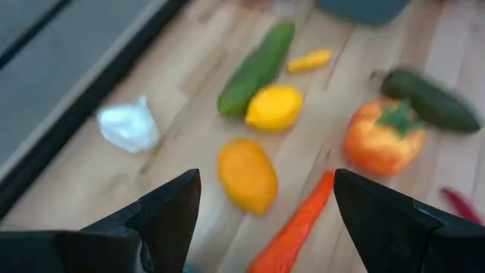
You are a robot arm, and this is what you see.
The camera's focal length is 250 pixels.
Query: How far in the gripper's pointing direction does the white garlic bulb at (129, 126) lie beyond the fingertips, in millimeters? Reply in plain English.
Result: The forward distance from the fingertips along the gripper's pointing direction to the white garlic bulb at (129, 126) is 147 millimeters.
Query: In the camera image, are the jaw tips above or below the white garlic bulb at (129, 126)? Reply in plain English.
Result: In the camera image, the jaw tips are below the white garlic bulb at (129, 126).
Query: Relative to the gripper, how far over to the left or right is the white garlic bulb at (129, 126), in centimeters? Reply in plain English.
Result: Compared with the fingertips, the white garlic bulb at (129, 126) sits off to the side by 13.0 centimeters left.
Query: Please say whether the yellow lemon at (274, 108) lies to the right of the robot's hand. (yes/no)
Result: yes
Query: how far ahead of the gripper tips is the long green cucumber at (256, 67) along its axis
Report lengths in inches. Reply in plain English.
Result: Only counting the approach direction, the long green cucumber at (256, 67) is forward of the fingertip plane by 8.2 inches.
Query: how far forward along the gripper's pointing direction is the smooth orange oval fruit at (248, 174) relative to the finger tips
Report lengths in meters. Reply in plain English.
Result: Looking down the gripper's axis, the fingertips are behind the smooth orange oval fruit at (248, 174) by 0.111 meters.
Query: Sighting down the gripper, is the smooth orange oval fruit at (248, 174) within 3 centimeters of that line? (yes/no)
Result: no
